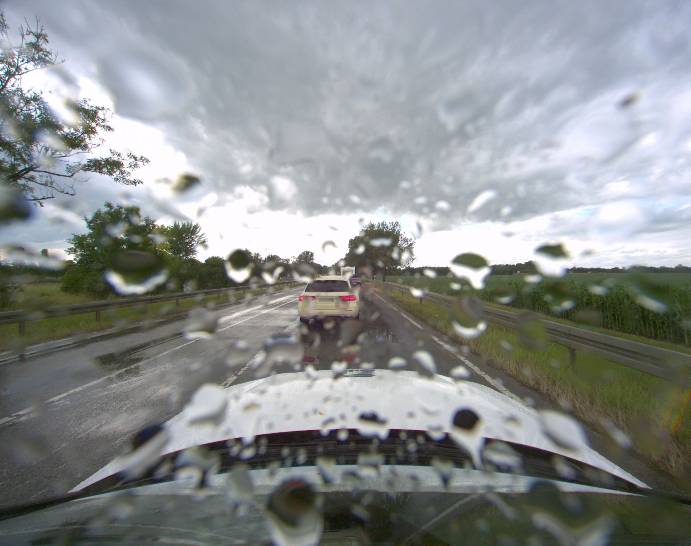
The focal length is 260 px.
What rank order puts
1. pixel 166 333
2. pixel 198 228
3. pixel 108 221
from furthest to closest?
pixel 198 228 > pixel 108 221 > pixel 166 333

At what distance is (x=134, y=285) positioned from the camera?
2776 cm

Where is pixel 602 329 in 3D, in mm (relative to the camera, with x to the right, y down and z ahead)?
(9556, 2167, 9809)

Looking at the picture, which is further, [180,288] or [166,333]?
[180,288]

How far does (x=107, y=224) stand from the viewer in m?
24.4

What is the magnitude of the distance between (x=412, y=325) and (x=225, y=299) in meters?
13.0

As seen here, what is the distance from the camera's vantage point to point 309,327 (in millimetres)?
6968

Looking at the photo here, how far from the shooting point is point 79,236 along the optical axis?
3059cm

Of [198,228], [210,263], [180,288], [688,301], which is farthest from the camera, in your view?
[198,228]

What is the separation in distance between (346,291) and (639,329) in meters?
11.9

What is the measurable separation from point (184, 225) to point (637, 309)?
178ft

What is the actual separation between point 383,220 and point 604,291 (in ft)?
126

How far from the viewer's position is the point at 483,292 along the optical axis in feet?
70.1

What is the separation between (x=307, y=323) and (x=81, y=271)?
122ft

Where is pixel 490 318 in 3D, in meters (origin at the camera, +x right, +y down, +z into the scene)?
(3.10, 1.02, 5.69)

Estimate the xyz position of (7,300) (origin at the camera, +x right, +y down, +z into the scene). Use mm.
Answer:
(-24886, 2103, 18753)

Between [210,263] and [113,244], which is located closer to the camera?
[113,244]

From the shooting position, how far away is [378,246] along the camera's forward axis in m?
49.9

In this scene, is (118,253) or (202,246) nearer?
(118,253)

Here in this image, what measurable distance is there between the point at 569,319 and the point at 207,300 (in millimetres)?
19893

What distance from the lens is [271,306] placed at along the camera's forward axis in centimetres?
1224

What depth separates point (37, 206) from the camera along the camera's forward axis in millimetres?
10643

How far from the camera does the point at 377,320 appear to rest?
8.22m
